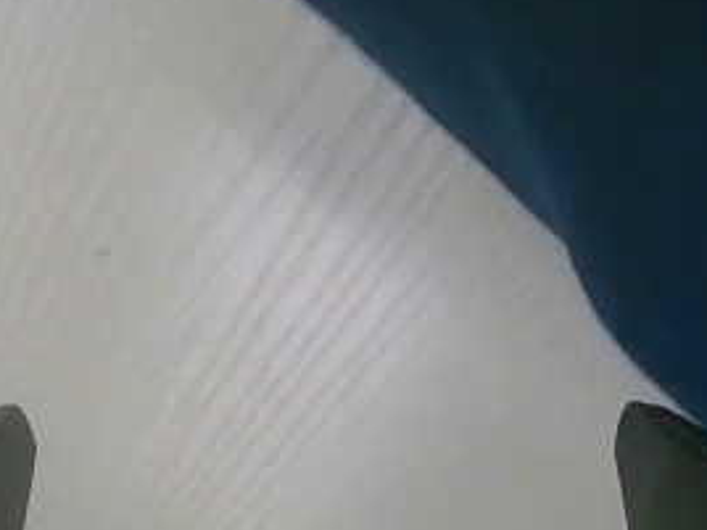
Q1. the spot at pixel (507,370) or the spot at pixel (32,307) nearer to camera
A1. The spot at pixel (507,370)

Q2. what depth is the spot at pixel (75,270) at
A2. 25.4 cm

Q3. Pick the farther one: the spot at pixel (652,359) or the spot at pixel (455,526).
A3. The spot at pixel (455,526)

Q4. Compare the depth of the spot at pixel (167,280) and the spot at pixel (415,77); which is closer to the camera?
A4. The spot at pixel (415,77)

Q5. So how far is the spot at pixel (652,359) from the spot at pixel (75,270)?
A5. 14.1 cm

